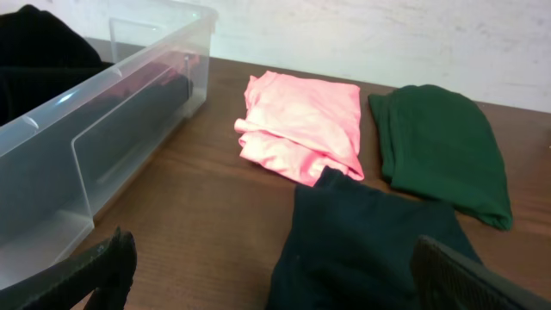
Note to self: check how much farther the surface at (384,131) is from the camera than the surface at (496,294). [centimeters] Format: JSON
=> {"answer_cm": 33.4}
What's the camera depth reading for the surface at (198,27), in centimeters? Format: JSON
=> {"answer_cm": 34.4}
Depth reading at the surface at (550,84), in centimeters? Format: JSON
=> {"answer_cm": 54.9}
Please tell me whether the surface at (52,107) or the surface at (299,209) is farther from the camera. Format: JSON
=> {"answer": "surface at (299,209)"}
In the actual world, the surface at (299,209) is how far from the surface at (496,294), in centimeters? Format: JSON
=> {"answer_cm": 22.0}
